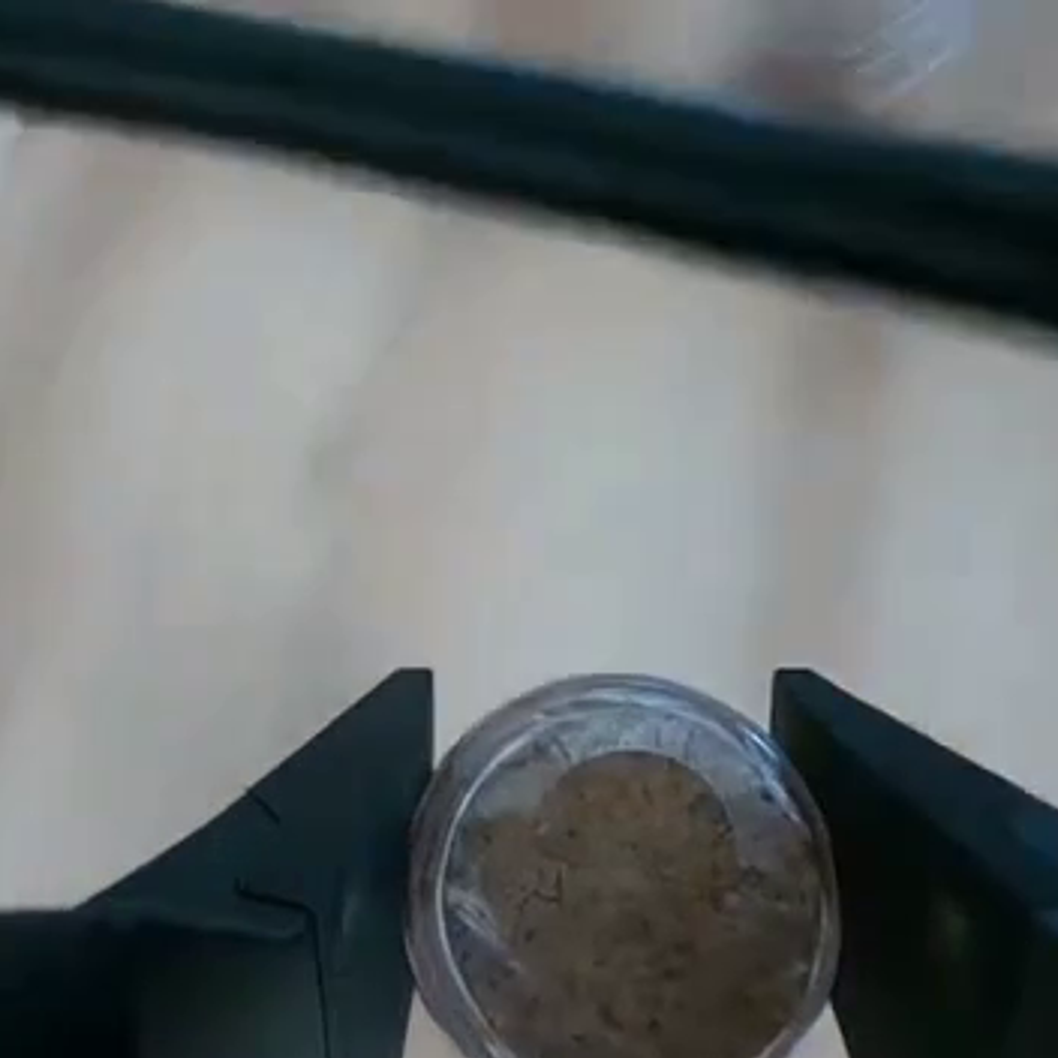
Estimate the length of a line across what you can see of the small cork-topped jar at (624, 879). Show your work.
Actual span: about 3.4 cm
Opposite edges: (413, 879), (834, 879)
Span in pixels = 834 - 413 = 421 px
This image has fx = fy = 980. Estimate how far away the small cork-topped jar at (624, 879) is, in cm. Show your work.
Distance from the camera = focal length * actual span / span in pixels = 980 * 3.4 / 421 = 7.9 cm
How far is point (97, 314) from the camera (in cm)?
19.6
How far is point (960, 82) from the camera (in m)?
0.215
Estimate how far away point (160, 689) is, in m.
0.174
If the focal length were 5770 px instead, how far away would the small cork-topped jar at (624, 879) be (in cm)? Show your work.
Distance from the camera = focal length * actual span / span in pixels = 5770 * 3.4 / 421 = 46.6 cm
